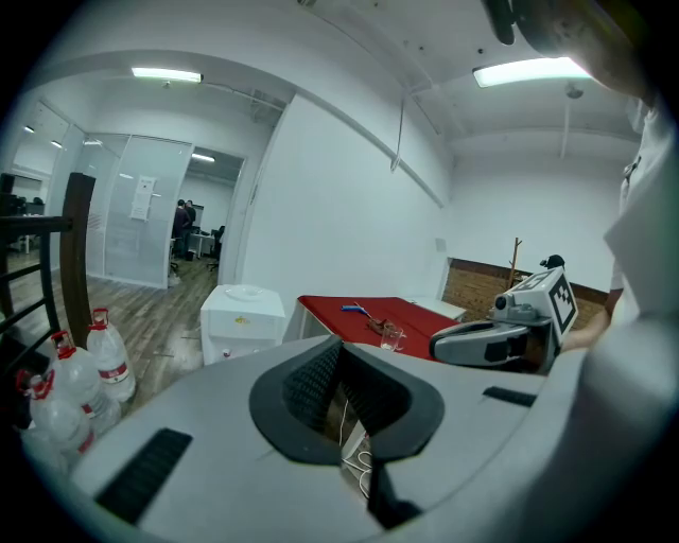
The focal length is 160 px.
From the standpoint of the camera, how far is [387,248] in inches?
47.78

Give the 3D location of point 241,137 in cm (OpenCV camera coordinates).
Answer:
(-160.2, -216.4, 191.7)

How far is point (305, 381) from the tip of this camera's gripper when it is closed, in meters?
0.046

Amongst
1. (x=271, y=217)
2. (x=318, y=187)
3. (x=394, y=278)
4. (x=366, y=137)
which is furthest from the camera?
(x=394, y=278)

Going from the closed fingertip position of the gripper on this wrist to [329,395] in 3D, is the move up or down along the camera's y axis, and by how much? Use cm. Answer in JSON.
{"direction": "down", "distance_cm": 2.9}

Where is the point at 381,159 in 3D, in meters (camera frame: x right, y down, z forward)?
(0.312, -0.829, 1.044)

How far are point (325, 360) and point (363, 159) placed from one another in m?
1.201

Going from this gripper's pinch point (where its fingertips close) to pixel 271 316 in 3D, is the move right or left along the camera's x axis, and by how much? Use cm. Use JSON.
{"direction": "left", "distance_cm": 24.9}

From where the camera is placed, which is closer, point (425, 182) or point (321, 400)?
point (321, 400)

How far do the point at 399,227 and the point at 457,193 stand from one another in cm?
155.9

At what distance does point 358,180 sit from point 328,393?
3.641 ft

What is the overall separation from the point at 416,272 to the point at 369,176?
999 millimetres

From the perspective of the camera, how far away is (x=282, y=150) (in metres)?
0.685

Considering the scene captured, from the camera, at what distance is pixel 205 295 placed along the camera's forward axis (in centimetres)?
236.8

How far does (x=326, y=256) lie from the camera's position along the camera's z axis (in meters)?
0.944

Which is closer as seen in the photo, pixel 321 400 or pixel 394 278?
pixel 321 400

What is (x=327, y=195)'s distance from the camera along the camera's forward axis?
876 mm

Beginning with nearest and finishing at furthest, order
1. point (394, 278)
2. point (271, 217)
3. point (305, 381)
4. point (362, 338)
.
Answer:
point (305, 381) → point (362, 338) → point (271, 217) → point (394, 278)

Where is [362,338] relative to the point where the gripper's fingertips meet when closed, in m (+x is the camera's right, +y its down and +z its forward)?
(0.074, 0.199, 0.445)

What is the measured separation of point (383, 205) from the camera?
1.120 m

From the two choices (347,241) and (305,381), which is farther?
(347,241)

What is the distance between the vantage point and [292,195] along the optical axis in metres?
0.766

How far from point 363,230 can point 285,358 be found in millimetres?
1047

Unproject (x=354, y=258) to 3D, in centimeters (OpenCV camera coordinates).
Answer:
(10.0, -7.8, 106.0)

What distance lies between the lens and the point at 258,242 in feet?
2.359

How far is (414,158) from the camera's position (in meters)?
1.233

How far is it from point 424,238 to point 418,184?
543 millimetres
